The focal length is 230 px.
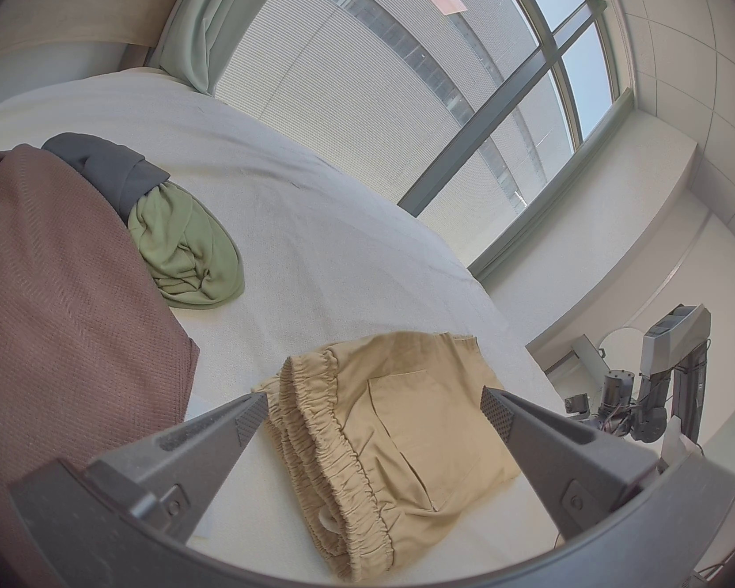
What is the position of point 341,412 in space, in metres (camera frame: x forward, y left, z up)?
(0.155, 0.019, -0.085)

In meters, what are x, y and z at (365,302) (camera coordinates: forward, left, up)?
(0.346, 0.002, -0.013)

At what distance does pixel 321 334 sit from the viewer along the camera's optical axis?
0.810 feet

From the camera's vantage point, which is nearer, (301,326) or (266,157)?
(301,326)

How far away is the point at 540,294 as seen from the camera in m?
1.663

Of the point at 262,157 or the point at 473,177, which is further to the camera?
the point at 473,177

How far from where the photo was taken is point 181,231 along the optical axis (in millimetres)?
160

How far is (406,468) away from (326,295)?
0.702 ft

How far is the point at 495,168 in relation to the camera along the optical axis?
4.573ft

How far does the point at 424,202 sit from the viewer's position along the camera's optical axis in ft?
4.581

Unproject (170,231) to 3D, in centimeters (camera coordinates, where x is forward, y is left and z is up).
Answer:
(15.2, 16.7, 5.0)

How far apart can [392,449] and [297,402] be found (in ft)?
0.265

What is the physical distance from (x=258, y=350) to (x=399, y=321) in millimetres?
235

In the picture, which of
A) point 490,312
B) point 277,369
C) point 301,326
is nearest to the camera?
point 277,369

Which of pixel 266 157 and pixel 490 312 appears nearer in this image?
pixel 266 157

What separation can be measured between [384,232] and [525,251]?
1.752 meters

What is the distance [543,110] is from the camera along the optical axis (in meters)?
1.121

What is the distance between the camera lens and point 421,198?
138.0cm

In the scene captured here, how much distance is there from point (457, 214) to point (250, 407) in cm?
181.6

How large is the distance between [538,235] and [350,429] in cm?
225.7

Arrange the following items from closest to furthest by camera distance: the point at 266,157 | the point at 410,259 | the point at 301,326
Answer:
the point at 301,326 → the point at 266,157 → the point at 410,259

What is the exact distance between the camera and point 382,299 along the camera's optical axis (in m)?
0.386

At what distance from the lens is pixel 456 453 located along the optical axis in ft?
0.629
